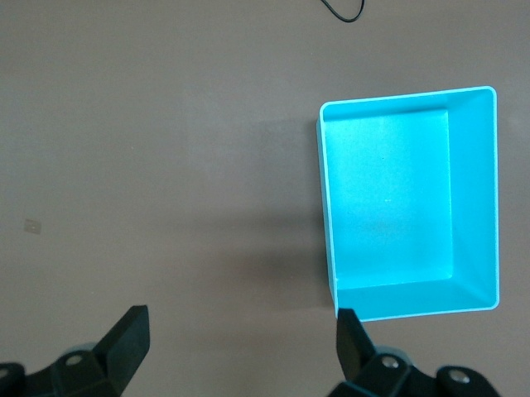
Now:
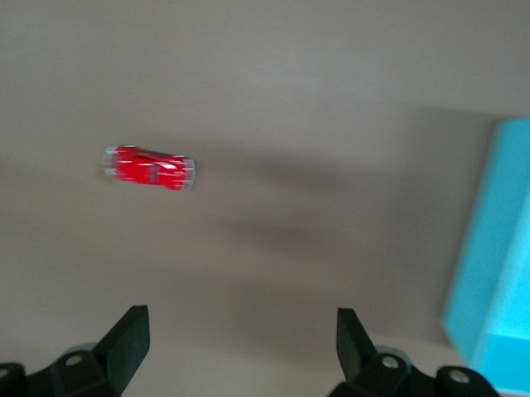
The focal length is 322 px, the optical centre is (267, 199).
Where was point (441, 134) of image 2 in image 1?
[276, 140]
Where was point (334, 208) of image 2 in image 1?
[214, 214]
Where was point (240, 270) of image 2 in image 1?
[155, 282]
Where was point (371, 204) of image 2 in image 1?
[241, 204]
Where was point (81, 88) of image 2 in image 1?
[0, 165]
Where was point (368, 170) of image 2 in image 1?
[230, 179]
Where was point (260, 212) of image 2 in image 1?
[158, 230]
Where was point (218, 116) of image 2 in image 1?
[109, 163]
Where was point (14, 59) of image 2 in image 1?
out of view
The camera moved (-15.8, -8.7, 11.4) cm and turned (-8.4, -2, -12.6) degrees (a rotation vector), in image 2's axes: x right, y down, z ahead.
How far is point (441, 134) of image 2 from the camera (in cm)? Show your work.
Match in image 1: (276, 140)
Lens distortion: small
Without the rotation = (276, 140) rotated by (8.4, 2, 12.6) degrees = (306, 95)
Parallax in x = 306 − 441 = -135 px
Pixels from centre = 306 − 267 = 39 px
Depth = (focal length × move right − pixels from centre × move ahead) / parallax = (322 × (-15.8) − 39 × 11.4) / (-135) = (-5087.6 − 444.6) / (-135) = -5532.2 / (-135) = 41.0 cm
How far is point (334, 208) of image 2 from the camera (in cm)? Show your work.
Match in image 1: (214, 214)
Lens distortion: small
Without the rotation = (214, 214) rotated by (8.4, 2, 12.6) degrees = (228, 156)
Parallax in x = 228 − 334 = -106 px
Pixels from centre = 228 − 267 = -39 px
Depth = (focal length × move right − pixels from centre × move ahead) / parallax = (322 × (-15.8) − (-39) × 11.4) / (-106) = (-5087.6 − (-444.6)) / (-106) = -4643 / (-106) = 43.8 cm
